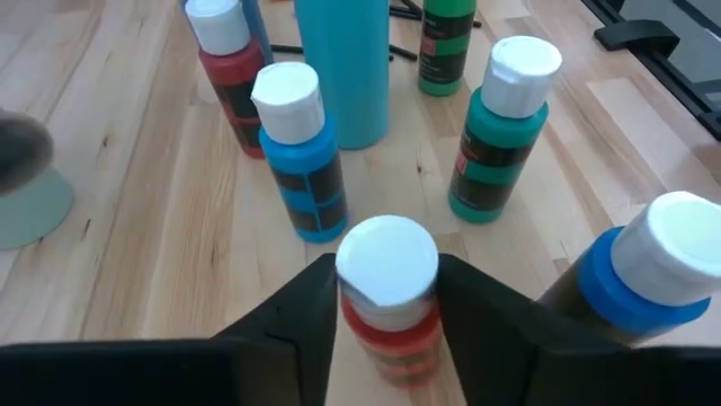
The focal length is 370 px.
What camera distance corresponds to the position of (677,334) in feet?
0.569

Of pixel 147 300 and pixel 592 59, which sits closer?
pixel 147 300

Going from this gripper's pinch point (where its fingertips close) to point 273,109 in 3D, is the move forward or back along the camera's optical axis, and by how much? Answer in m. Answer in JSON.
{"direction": "forward", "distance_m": 0.028}

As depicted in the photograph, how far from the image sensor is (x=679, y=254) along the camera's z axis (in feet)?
0.301

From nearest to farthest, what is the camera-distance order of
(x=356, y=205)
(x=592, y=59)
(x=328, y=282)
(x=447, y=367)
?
1. (x=328, y=282)
2. (x=447, y=367)
3. (x=356, y=205)
4. (x=592, y=59)

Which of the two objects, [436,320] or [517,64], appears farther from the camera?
[517,64]

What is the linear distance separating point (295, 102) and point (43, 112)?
11.34 inches

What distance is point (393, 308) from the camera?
9.2 centimetres

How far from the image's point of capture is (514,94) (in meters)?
0.143

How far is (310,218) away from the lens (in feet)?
0.624

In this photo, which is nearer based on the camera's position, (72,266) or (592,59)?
(72,266)

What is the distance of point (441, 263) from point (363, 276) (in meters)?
0.023

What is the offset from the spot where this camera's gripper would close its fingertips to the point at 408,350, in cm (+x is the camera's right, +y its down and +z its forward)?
(0.4, 2.5, 0.3)

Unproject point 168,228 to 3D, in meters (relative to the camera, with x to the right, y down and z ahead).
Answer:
(-0.120, 0.013, 0.224)

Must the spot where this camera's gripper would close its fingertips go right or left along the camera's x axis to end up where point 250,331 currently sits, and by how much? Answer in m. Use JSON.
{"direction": "left", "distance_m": 0.029}

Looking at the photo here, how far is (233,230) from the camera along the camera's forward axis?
0.220 meters

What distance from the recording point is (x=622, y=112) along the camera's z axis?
25.8cm

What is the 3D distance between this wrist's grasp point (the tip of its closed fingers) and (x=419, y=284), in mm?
18

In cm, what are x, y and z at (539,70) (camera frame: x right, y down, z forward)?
(6.6, -5.1, 13.7)

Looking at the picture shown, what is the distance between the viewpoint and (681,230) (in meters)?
0.095

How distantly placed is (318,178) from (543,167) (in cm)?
15.3

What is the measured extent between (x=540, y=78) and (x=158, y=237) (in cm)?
21.9

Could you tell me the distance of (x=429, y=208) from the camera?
222 mm

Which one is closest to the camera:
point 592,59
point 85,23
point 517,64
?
point 517,64

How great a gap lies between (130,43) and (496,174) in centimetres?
36.4

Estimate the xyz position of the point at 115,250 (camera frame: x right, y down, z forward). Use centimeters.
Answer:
(-14.8, 2.7, 21.7)

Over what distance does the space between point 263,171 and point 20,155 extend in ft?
0.440
